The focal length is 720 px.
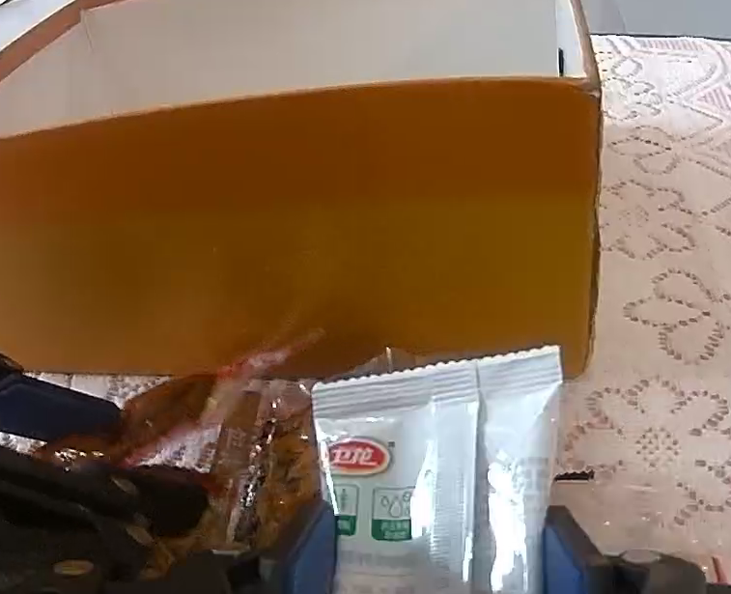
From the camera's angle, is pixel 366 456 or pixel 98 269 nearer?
pixel 366 456

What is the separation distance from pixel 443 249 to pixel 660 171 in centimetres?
19.4

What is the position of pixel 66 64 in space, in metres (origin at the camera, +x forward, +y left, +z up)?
(0.405, 0.187, 0.145)

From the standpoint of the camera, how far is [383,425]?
0.15 m

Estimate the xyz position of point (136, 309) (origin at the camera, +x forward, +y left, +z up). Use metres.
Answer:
(0.270, 0.089, -0.004)

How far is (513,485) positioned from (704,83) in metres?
0.41

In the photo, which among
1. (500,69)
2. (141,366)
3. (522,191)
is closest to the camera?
(522,191)

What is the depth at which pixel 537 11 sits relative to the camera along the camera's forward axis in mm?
369

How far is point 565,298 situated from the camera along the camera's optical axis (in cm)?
23.3

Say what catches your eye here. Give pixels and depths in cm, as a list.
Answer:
- meat packet (188, 406): 24.6 cm
- white sachet (438, 453): 14.0 cm
- box (255, 221): 23.3 cm

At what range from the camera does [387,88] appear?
19.6 centimetres

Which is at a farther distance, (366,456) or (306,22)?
(306,22)

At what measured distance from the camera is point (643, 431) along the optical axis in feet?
0.77

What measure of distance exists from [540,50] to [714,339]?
201mm

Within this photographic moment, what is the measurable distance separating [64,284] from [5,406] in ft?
0.25

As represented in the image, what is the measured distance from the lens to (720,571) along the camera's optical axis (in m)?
0.19

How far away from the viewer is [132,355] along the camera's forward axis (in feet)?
0.95

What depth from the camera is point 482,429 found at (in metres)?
0.14
